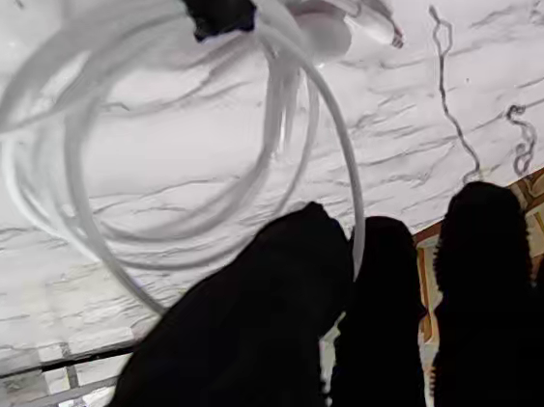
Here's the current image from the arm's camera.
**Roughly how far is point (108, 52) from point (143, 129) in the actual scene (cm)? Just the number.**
3.8

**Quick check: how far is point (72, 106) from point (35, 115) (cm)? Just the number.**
0.8

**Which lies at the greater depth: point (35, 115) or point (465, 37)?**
point (465, 37)

